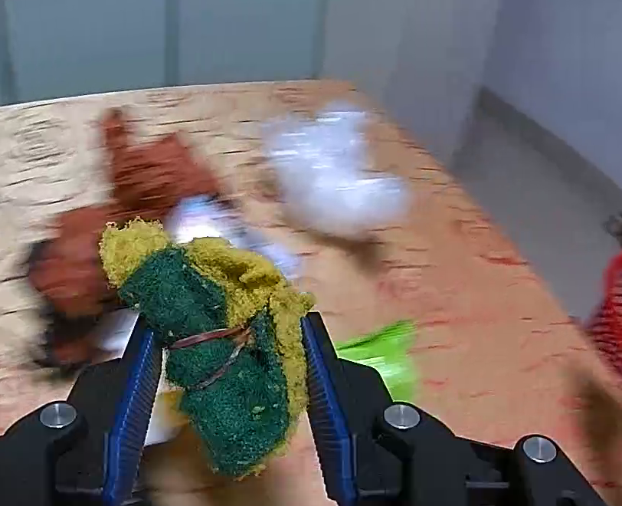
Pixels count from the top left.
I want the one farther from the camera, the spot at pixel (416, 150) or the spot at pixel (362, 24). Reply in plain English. The spot at pixel (362, 24) is further away.
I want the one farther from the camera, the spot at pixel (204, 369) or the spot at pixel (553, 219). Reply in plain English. The spot at pixel (553, 219) is further away.
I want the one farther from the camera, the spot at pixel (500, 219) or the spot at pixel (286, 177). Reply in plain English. The spot at pixel (500, 219) is further away.
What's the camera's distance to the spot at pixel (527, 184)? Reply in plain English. The camera is 180.0cm from the spot at pixel (527, 184).
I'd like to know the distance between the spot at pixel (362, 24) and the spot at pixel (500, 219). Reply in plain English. I'd say 92.5cm.
